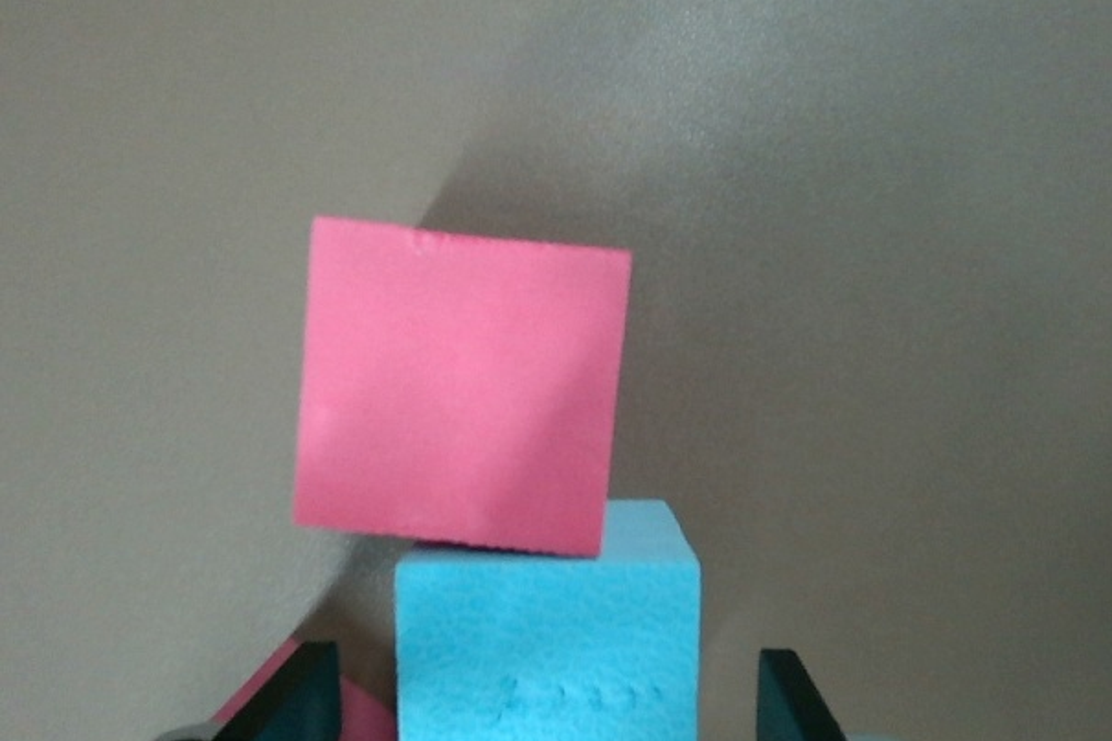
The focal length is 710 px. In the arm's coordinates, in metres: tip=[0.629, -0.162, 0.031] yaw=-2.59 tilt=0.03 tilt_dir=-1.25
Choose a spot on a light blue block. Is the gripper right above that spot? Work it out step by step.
Light blue block: at (548, 670)
Spot straight below the gripper: (549, 685)
Gap right in the picture ≈ 0.002 m
Gap up in the picture ≈ 0.014 m
Picture right, in the arm's axes = (cos(yaw), sin(yaw)) = (cos(-2.59), sin(-2.59)) = (-0.852, -0.524)
Picture up, in the arm's axes = (-sin(yaw), cos(yaw)) = (0.524, -0.852)
Move = gap right × picture right + gap up × picture up = 0.002 × (-0.852, -0.524) + 0.014 × (0.524, -0.852) = (0.006, -0.013) m
Target = tip + move = (0.629, -0.162) + (0.006, -0.013) = (0.635, -0.175) m
Length of the move = √(0.006² + (-0.013)²) = 0.014 m
Lined up (within 0.02 m)? 0.014 < 0.02, so yes
